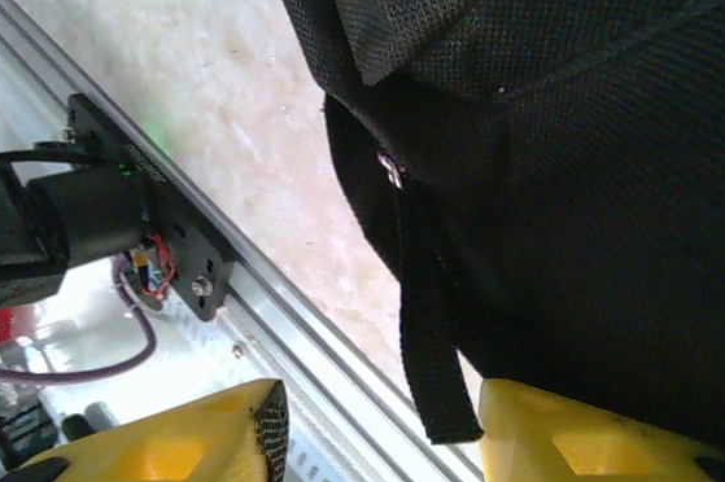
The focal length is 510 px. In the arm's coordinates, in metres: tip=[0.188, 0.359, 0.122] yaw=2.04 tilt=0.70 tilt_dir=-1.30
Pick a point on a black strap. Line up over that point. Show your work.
Black strap: at (446, 413)
Spot straight below the gripper: (417, 375)
Offset right in the image ≈ 0.008 m
Offset up in the image ≈ -0.004 m
Image right, in the arm's axes = (cos(yaw), sin(yaw)) = (cos(2.04), sin(2.04)) = (-0.452, 0.892)
Image up, in the arm's axes = (-sin(yaw), cos(yaw)) = (-0.892, -0.452)
Move = offset right × image right + offset up × image up = 0.008 × (-0.452, 0.892) + (-0.004) × (-0.892, -0.452) = (0.000, 0.009) m
Goal = tip + move = (0.188, 0.359) + (0.000, 0.009) = (0.188, 0.368) m
Distance to move = √(0.000² + 0.009²) = 0.009 m
Lined up to begin with (within 0.02 m)? 0.009 < 0.02, so yes
